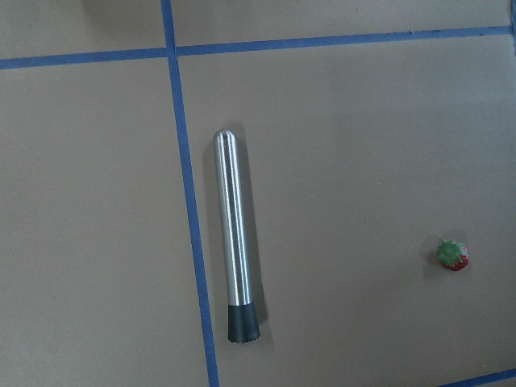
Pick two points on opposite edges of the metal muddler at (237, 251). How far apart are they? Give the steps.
Actual span ≈ 20.7 cm
Edges: (228, 131), (244, 341)
Apparent span = √((244 - 228)² + (341 - 131)²) = 211 px
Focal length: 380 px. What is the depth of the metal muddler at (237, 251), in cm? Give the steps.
Depth = focal length · actual span / apparent span = 380 · 20.7 / 211 = 37.3 cm
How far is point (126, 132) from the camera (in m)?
0.374
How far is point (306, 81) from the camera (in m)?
0.402
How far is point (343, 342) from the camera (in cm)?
40.1
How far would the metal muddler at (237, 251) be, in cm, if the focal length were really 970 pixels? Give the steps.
Depth = focal length · actual span / apparent span = 970 · 20.7 / 211 = 95.2 cm
